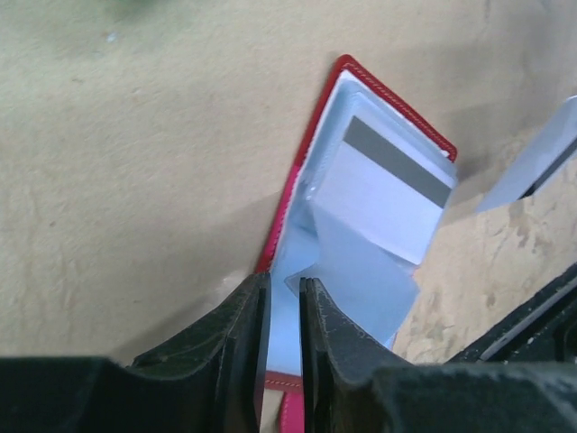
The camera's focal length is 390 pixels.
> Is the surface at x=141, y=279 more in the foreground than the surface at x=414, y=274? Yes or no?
Yes.
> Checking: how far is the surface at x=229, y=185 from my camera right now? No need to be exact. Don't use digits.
Sixteen centimetres.
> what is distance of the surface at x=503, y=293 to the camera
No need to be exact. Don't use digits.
Thirty centimetres.
